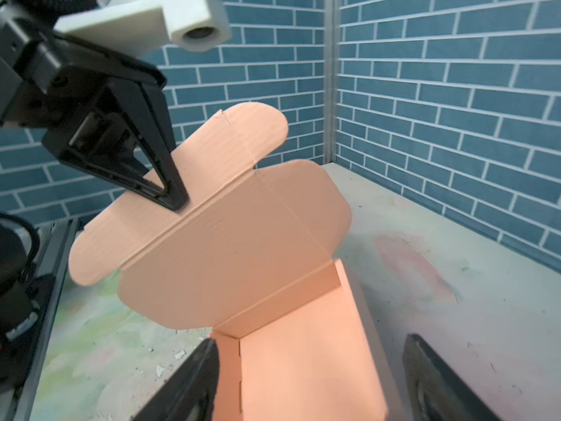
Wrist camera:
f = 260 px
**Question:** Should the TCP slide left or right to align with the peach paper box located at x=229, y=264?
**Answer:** left

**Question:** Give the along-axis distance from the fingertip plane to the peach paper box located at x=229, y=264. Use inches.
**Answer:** 4.2 in

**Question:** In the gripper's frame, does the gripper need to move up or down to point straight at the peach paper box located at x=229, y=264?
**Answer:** down

